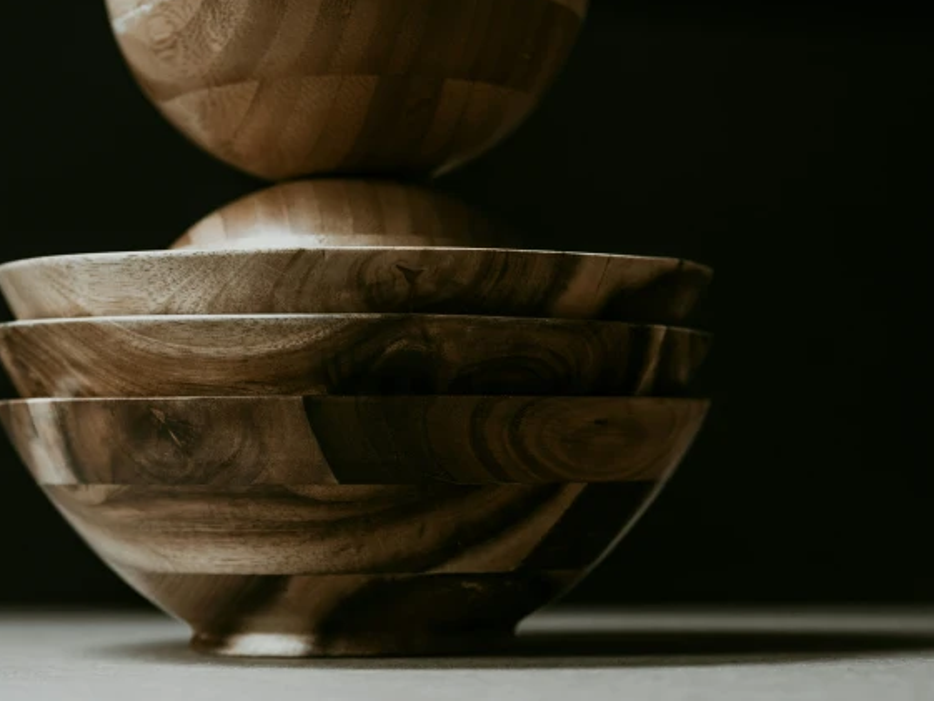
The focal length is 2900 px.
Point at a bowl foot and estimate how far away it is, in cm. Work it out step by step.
Location: (357, 645)
Edges: (190, 645), (513, 641)
Size in pixels = sqrt((513 - 190)^2 + (645 - 641)^2) = 323 px
Real size ≈ 8.0 cm
Depth = focal length * real size / size in pixels = 2900 * 8.0 / 323 = 71.8 cm
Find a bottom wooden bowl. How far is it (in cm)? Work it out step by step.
Location: (352, 507)
Edges: (57, 507), (656, 492)
Size in pixels = sqrt((656 - 57)^2 + (507 - 492)^2) = 599 px
Real size ≈ 14.5 cm
Depth = focal length * real size / size in pixels = 2900 * 14.5 / 599 = 70.2 cm
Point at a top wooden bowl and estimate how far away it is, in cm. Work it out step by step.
Location: (345, 34)
Edges: (115, 30), (578, 27)
Size in pixels = sqrt((578 - 115)^2 + (30 - 27)^2) = 463 px
Real size ≈ 11.8 cm
Depth = focal length * real size / size in pixels = 2900 * 11.8 / 463 = 73.9 cm
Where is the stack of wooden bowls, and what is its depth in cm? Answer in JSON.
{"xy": [350, 303], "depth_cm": 68.9}
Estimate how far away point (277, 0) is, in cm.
72.6
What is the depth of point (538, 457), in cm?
69.7
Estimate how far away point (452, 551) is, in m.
0.698
